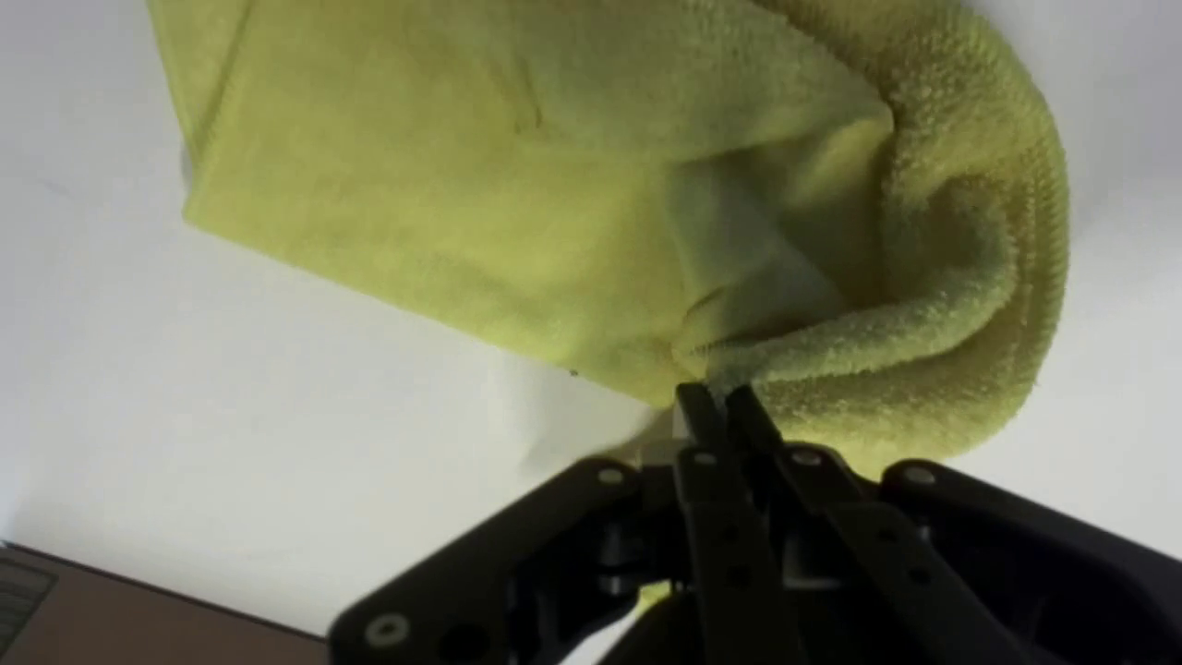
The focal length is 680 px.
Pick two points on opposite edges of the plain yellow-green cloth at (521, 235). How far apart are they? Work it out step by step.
Actual size ≈ 23.7 cm
Edges: (220, 235), (1066, 235)
Apparent size = 1066 − 220 = 846 px
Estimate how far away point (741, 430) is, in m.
0.149
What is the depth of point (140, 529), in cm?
38.3
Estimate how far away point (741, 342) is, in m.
0.182
